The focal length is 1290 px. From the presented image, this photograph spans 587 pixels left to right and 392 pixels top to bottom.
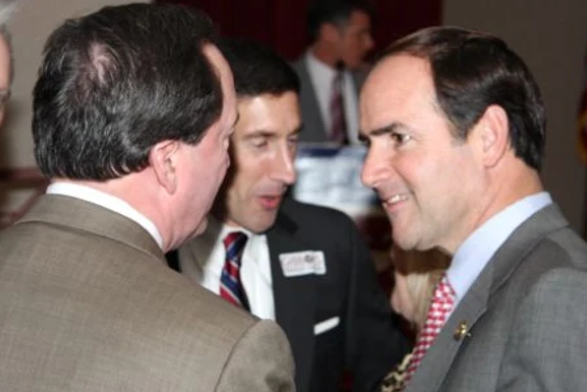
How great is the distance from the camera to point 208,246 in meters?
2.95

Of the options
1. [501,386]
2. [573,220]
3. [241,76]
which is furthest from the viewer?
[573,220]

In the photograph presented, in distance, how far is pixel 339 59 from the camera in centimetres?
682

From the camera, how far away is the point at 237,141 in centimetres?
286

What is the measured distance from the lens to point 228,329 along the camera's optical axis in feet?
4.83

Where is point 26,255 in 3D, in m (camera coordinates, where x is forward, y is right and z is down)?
(1.55, -0.32, 0.07)

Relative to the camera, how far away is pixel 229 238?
9.60ft

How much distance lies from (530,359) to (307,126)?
483cm

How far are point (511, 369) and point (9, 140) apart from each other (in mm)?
4331

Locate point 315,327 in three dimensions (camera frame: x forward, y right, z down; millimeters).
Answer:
(2945, 51, 301)

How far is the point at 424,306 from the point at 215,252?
517mm

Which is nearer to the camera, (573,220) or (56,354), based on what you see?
(56,354)

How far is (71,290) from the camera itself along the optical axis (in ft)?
4.96

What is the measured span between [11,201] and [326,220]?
300 centimetres

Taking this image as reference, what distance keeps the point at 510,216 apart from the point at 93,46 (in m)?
0.73

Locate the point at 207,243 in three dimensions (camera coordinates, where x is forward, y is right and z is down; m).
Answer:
(2.95, -0.20, 0.11)

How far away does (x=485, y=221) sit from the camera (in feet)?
6.60

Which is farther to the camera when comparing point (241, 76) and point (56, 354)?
point (241, 76)

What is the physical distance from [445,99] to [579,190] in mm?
7148

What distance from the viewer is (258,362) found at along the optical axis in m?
1.47

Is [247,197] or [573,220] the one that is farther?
[573,220]

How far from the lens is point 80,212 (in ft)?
5.22

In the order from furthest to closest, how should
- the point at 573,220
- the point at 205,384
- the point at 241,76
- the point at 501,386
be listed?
1. the point at 573,220
2. the point at 241,76
3. the point at 501,386
4. the point at 205,384
